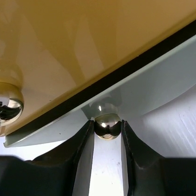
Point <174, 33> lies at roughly 8 centimeters from the camera.
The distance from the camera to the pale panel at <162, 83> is 11 centimeters.
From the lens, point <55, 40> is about 7 centimeters away.
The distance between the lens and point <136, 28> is 7 centimeters.
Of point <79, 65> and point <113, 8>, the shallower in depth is point <113, 8>.
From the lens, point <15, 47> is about 7 centimeters away.
